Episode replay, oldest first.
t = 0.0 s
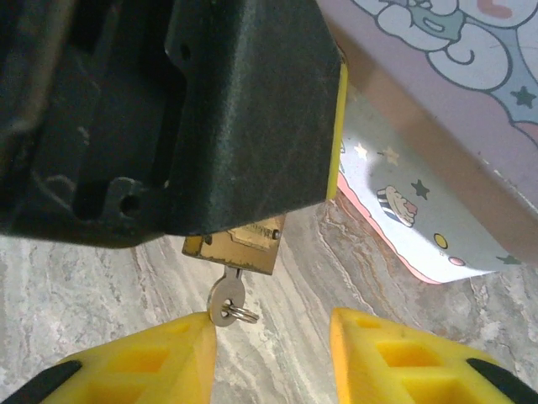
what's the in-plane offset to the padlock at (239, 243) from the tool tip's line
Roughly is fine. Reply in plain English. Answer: The offset is 0 in to the left and 1 in up.
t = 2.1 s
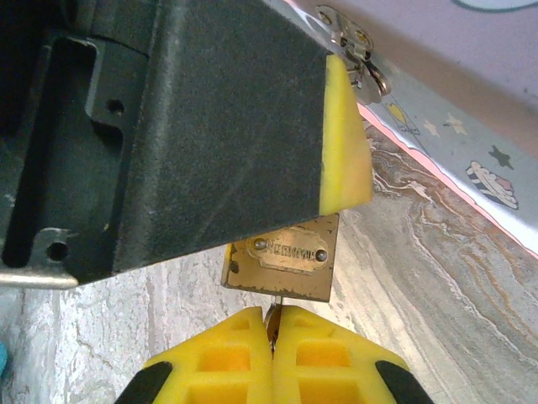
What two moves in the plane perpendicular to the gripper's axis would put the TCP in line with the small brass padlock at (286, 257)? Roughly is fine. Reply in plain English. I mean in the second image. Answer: Shift 0 in to the right and 1 in up.
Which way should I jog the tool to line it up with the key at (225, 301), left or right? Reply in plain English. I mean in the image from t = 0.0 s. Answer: Going by the photo, left.
